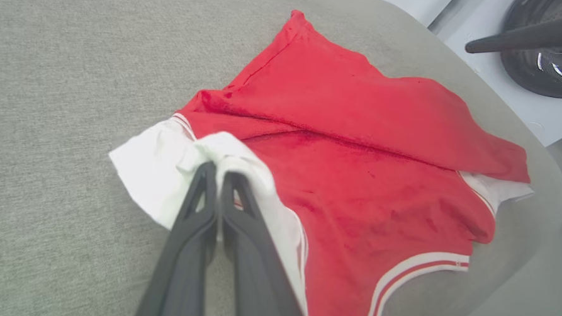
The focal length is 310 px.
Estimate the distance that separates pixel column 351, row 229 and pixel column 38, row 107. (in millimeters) 240 millimeters
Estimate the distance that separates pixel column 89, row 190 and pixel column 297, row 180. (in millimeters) 149 millimeters
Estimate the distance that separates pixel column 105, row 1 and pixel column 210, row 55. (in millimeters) 118 millimeters
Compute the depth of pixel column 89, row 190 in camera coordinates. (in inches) 6.8 inches
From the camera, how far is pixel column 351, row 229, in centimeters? 24.6 centimeters
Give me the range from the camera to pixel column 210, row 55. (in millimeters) 290 millimeters
